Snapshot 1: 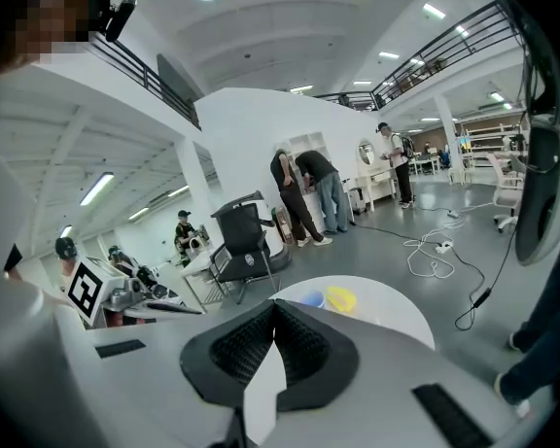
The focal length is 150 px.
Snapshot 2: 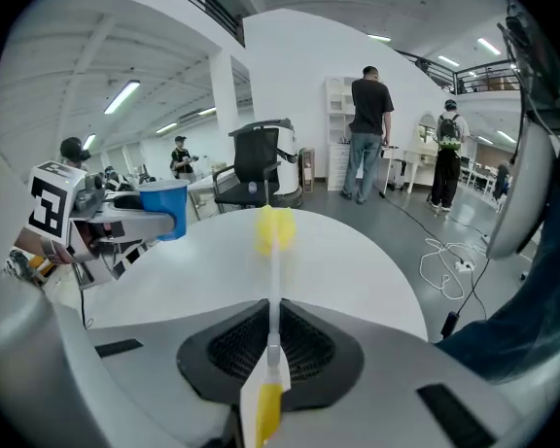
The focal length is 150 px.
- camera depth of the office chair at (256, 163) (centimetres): 138
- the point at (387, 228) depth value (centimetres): 140
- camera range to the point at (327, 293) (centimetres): 17
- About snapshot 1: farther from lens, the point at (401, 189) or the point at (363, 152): point at (363, 152)
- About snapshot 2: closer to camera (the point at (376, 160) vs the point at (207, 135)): point at (376, 160)
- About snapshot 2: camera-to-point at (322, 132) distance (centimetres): 232
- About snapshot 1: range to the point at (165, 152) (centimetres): 227
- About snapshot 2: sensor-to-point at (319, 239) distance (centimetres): 26
